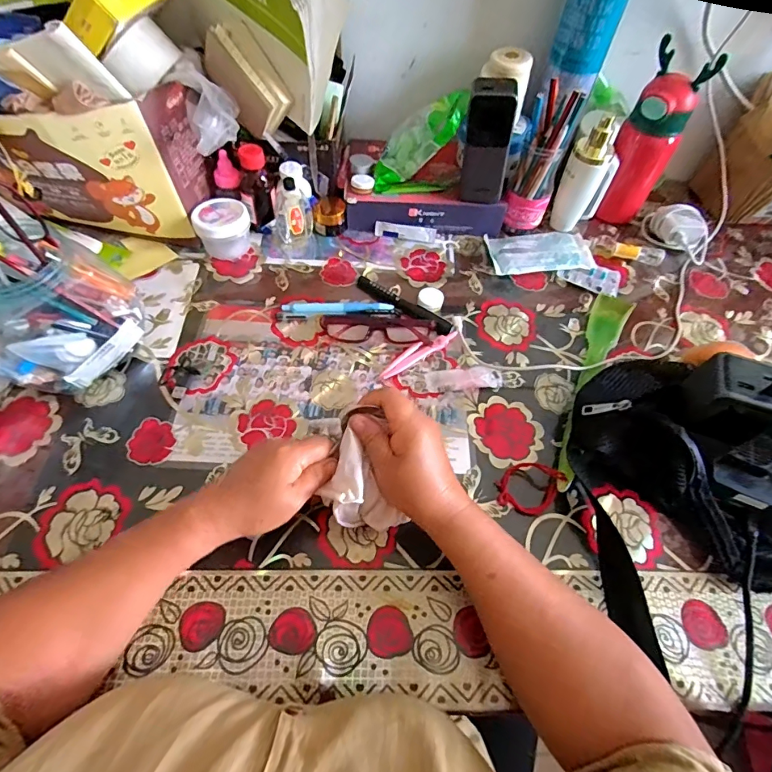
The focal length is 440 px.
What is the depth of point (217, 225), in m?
0.547
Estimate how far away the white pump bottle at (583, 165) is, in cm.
58.9
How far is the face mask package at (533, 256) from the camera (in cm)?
60.3
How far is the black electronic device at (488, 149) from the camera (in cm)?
54.6
